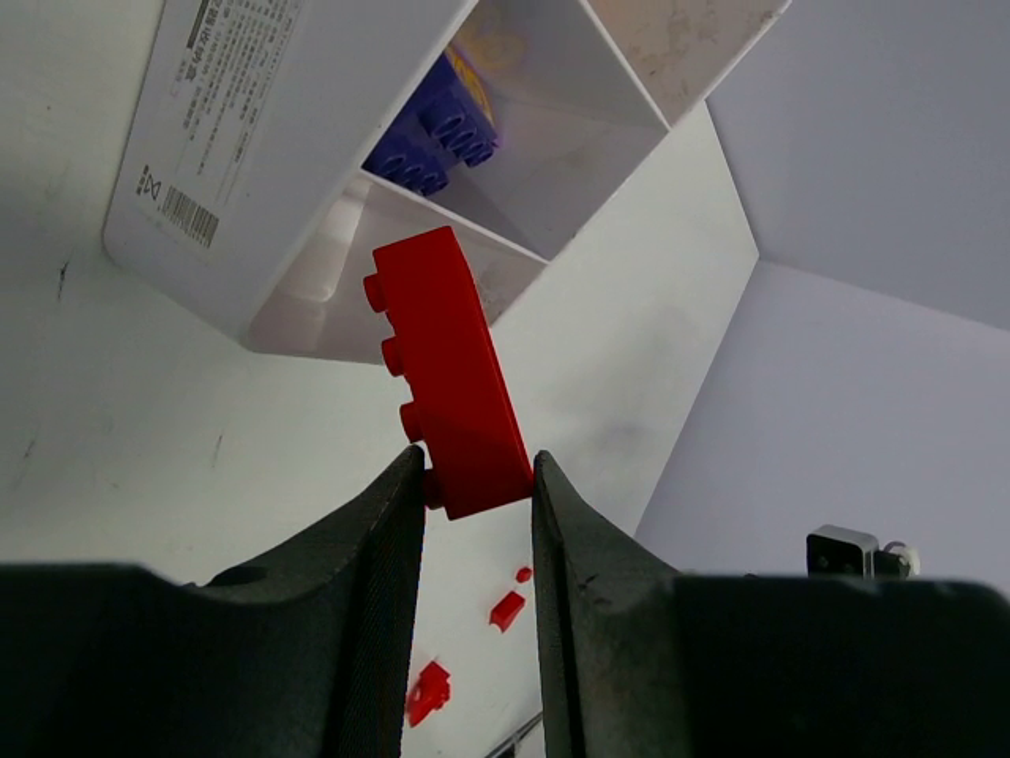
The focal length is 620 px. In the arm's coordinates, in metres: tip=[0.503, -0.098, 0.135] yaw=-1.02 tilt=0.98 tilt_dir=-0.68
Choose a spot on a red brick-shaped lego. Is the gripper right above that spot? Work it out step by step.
Red brick-shaped lego: pixel (452, 371)
Spot straight below the gripper: (194, 312)
Gap right in the image ~ -0.003 m
Gap up in the image ~ 0.024 m (as if seen from straight overhead; perspective puts the point's pixel below the landing spot)
Image right, in the arm's axes = (cos(yaw), sin(yaw)) = (cos(-1.02), sin(-1.02)) = (0.523, -0.852)
Image up, in the arm's axes = (-sin(yaw), cos(yaw)) = (0.852, 0.523)
Move = gap right * image right + gap up * image up = -0.003 * (0.523, -0.852) + 0.024 * (0.852, 0.523) = (0.019, 0.015) m
Goal = tip + move = (0.503, -0.098) + (0.019, 0.015) = (0.522, -0.083) m
Length of the move = sqrt(0.019**2 + 0.015**2) = 0.024 m
Lined up (within 0.02 m)? 0.024 >= 0.02, so no
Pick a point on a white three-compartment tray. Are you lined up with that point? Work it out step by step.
White three-compartment tray: pixel (237, 172)
Spot straight below the gripper: (194, 312)
Gap right in the image ~ -0.007 m (as if seen from straight overhead; perspective puts the point's pixel right of the landing spot)
Gap up in the image ~ 0.058 m
Image right, in the arm's axes = (cos(yaw), sin(yaw)) = (cos(-1.02), sin(-1.02)) = (0.523, -0.852)
Image up, in the arm's axes = (-sin(yaw), cos(yaw)) = (0.852, 0.523)
Move = gap right * image right + gap up * image up = -0.007 * (0.523, -0.852) + 0.058 * (0.852, 0.523) = (0.046, 0.036) m
Goal = tip + move = (0.503, -0.098) + (0.046, 0.036) = (0.549, -0.062) m
Length of the move = sqrt(0.046**2 + 0.036**2) = 0.058 m
Lined up (within 0.02 m)? 0.058 >= 0.02, so no
